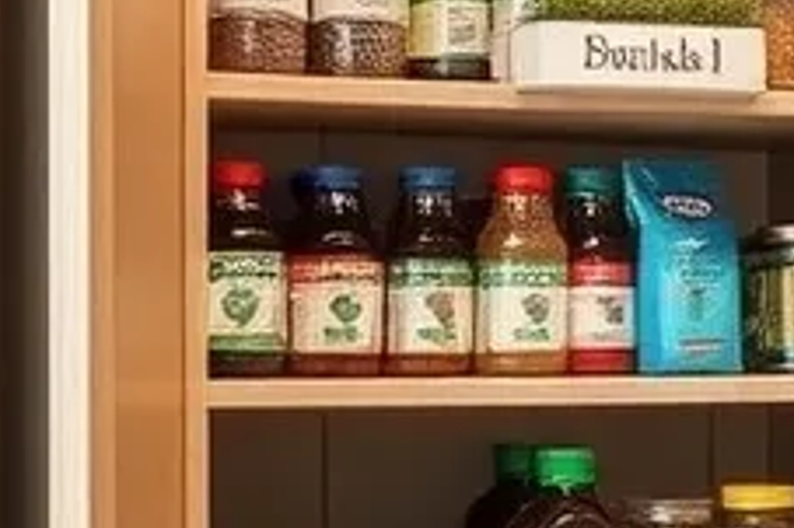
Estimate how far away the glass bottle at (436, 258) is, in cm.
226.4
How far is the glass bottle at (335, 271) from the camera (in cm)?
222.7
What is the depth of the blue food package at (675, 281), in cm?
234.8
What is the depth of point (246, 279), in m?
2.195
